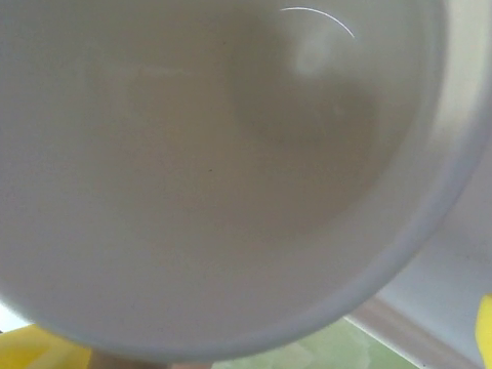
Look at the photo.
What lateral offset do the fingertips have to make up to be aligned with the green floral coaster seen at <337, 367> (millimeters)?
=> 13 mm right
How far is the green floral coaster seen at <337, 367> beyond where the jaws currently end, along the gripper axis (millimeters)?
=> 38 mm
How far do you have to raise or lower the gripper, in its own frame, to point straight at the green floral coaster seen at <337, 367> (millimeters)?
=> 67 mm down
